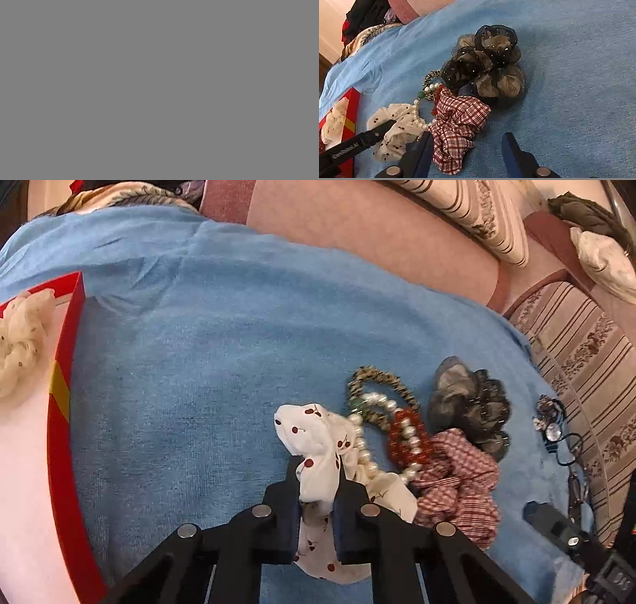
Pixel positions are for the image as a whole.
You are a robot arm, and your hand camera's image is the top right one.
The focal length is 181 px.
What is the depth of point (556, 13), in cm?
22.5
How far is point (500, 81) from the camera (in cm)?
17.2
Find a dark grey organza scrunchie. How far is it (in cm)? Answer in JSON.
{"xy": [487, 60], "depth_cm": 17.5}
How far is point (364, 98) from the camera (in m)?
0.386
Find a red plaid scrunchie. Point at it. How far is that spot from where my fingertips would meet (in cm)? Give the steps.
Where the fingertips would meet: pixel (468, 139), depth ≈ 12.9 cm
Red plaid scrunchie: pixel (458, 121), depth ≈ 16.7 cm
Ahead = object depth − fingertip depth = 16.7 − 12.9 = 3.8 cm
Right of the fingertips ≈ -0.9 cm
Down from the fingertips ≈ -0.7 cm
Distance = √(ahead² + right² + down²) = √(3.8² + (-0.9)² + (-0.7)²) = 4.0 cm
